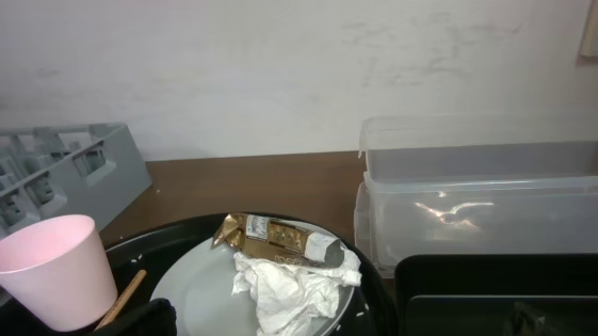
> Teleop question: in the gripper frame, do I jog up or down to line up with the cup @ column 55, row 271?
down
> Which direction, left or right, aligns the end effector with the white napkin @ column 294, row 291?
left
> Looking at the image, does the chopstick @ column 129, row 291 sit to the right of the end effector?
no
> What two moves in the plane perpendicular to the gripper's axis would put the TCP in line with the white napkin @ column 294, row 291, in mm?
37 millimetres to the left, 123 millimetres down
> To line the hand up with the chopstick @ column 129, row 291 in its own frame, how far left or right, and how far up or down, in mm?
209 millimetres to the left, 162 millimetres down
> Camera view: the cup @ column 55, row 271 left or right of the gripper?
left
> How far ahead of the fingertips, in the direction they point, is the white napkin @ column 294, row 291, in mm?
153 millimetres
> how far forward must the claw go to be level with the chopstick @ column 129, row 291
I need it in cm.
19.6 centimetres
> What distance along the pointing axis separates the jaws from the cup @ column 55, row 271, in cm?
14.7 centimetres
